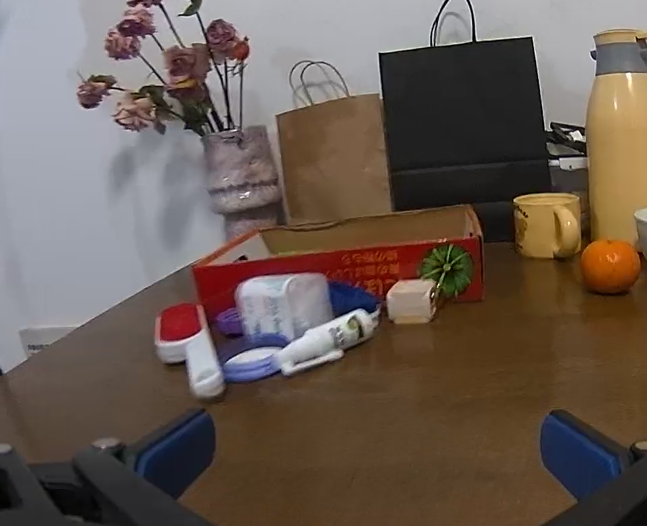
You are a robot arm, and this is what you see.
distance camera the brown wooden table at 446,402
13.0 in
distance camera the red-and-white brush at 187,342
18.4 in
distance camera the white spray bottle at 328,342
16.7 in
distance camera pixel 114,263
45.6 in
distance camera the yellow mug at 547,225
24.2 in
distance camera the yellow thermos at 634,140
21.6 in
